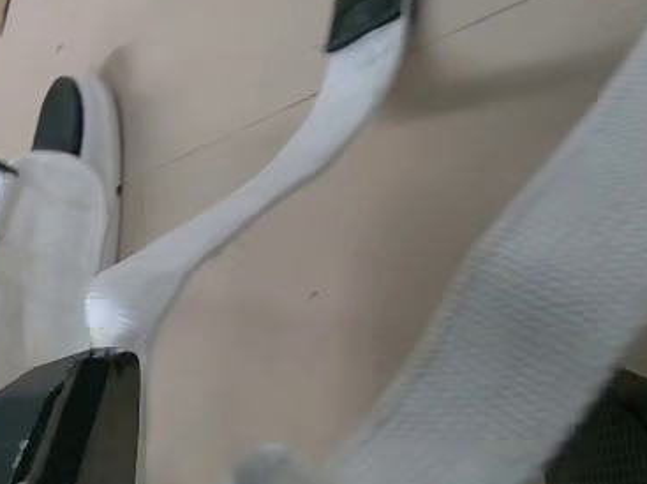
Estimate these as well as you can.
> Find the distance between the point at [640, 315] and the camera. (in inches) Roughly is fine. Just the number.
3
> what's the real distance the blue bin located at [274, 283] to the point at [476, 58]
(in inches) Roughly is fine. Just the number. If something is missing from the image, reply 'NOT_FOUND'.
NOT_FOUND
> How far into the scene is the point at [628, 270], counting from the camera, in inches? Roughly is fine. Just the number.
3
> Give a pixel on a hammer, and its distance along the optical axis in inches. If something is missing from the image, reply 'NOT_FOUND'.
NOT_FOUND
